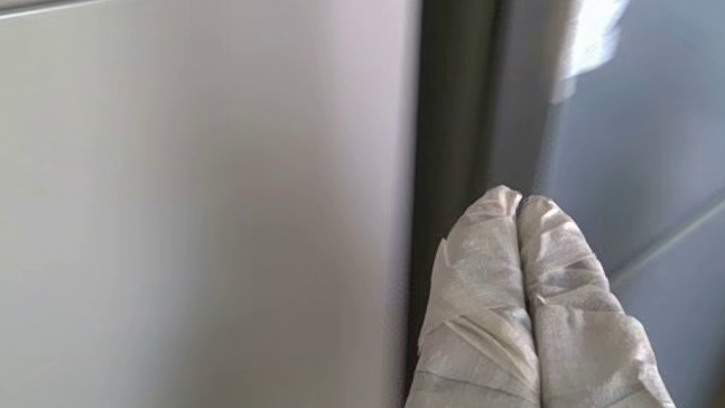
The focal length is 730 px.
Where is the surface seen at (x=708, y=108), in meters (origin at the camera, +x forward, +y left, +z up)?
(0.563, -0.272, 0.077)

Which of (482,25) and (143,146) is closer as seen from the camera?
(143,146)

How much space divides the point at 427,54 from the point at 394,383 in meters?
0.267

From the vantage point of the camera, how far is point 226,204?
409mm

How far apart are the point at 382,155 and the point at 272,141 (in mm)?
85

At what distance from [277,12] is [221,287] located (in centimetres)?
15.7

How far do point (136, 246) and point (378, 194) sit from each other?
0.162 meters

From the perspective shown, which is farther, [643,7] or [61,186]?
[643,7]

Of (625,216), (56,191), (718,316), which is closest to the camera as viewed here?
(56,191)

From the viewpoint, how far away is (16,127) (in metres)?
0.321

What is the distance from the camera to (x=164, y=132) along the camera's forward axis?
0.366 m

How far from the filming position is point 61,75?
0.324 m

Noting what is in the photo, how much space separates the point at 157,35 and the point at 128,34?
1.3 centimetres

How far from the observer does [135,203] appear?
0.372 m

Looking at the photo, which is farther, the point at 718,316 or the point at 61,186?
the point at 718,316

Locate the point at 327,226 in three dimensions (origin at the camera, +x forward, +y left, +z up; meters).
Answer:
(0.471, 0.021, -0.014)

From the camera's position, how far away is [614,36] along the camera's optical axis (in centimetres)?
42.3

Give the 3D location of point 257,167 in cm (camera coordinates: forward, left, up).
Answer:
(41.2, 5.6, 2.0)

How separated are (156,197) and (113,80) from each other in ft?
0.214

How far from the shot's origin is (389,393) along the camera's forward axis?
23.85 inches

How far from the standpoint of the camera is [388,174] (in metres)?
0.485

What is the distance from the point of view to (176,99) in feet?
1.186

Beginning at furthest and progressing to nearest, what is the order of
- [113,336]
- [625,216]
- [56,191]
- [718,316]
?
[718,316]
[625,216]
[113,336]
[56,191]
